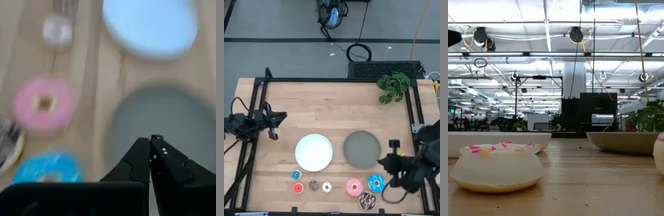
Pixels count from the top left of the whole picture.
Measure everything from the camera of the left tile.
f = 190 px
**Fingertips to the grey plate at pixel (168,129), what's the distance in cm?**
About 21.4 cm.

